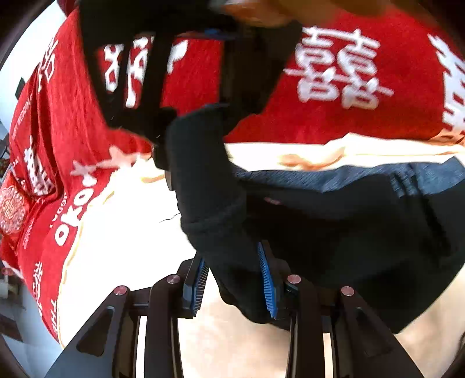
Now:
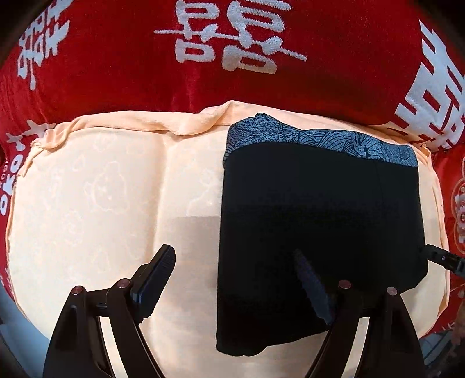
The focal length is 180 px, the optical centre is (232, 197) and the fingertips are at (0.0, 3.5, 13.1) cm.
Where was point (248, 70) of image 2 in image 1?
[359, 107]
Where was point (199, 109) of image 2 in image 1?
[324, 142]
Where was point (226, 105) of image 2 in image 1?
[347, 138]
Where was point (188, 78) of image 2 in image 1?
[313, 114]
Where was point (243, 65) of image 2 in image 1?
[355, 103]
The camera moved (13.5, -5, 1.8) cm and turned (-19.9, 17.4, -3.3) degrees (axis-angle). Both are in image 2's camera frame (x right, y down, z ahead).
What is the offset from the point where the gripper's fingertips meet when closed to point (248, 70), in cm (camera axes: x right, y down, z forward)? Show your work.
Same point in image 1: (359, 107)
Lens distortion: too large to triangulate
Estimated depth ≈ 18.9 cm
Right of the camera ≈ 2.1 cm
Down from the camera ≈ -16.3 cm
From the fingertips = (right, down, depth) - fingertips = (2.1, -16.3, 18.9) - (0.0, 3.5, 13.1) = (2.1, -19.8, 5.8) cm
Between the fingers? no
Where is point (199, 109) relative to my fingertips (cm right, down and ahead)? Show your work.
Same point in image 1: (324, 142)
Lens distortion: too large to triangulate
Estimated depth ≈ 25.2 cm
Right of the camera ≈ -5.1 cm
Down from the camera ≈ -13.6 cm
From the fingertips = (right, down, depth) - fingertips = (-5.1, -13.6, 25.2) - (0.0, 3.5, 13.1) = (-5.1, -17.1, 12.1) cm
Between the fingers? no
